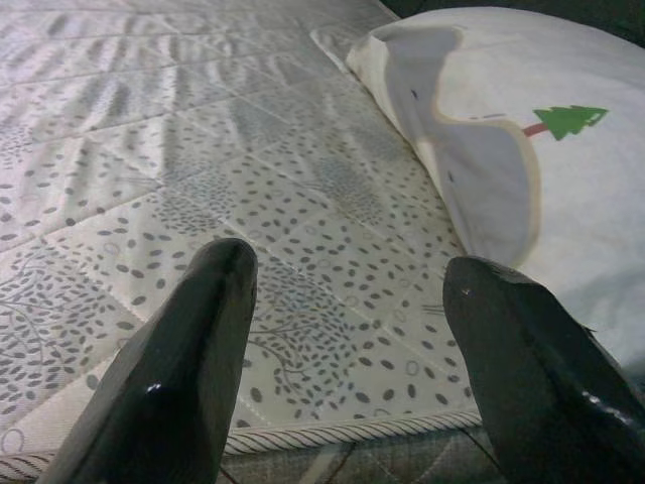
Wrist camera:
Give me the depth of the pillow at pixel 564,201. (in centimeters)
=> I'd estimate 29.1cm.
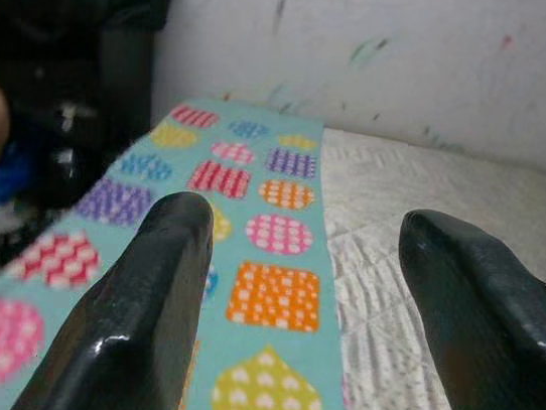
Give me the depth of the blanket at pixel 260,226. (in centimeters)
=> I'd estimate 79.3cm.
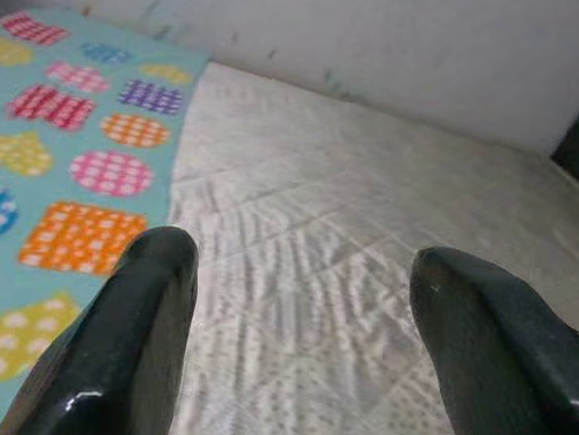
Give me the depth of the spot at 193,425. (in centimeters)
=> I'd estimate 44.1cm.
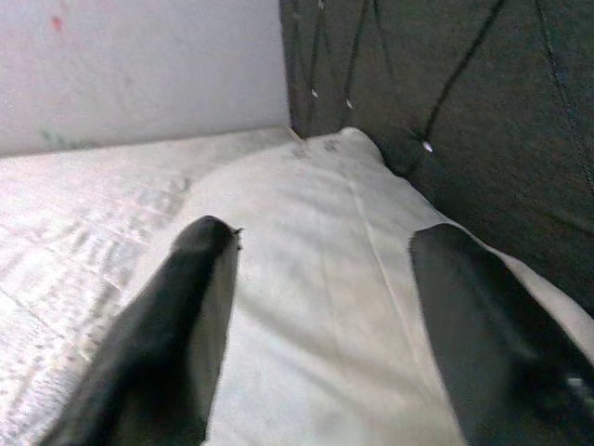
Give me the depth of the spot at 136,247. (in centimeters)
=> I'd estimate 63.8cm.
